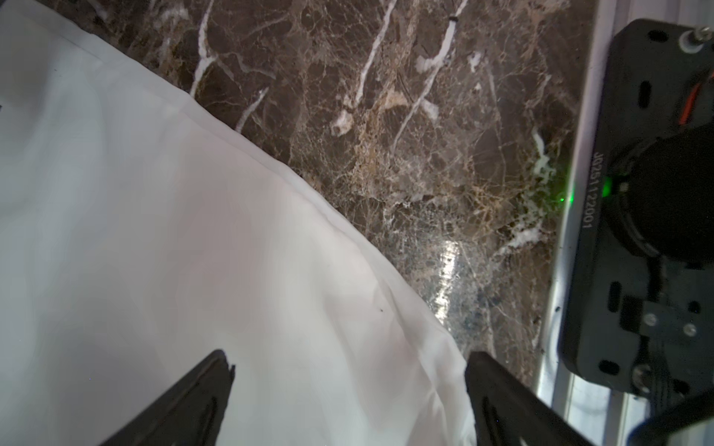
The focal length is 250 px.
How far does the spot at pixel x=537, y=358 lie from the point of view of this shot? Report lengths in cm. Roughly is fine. Its depth is about 15 centimetres.
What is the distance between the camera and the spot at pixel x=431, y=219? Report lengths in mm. 153 millimetres, roughly.
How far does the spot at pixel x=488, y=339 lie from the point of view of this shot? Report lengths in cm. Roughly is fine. The spot at pixel x=488, y=339 sits about 15 centimetres away.
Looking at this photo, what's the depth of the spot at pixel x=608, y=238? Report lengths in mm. The camera is 141 millimetres from the spot at pixel x=608, y=238.
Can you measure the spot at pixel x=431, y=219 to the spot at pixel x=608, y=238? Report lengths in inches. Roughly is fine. Close to 4 inches.
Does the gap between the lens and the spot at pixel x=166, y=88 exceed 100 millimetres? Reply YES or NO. YES
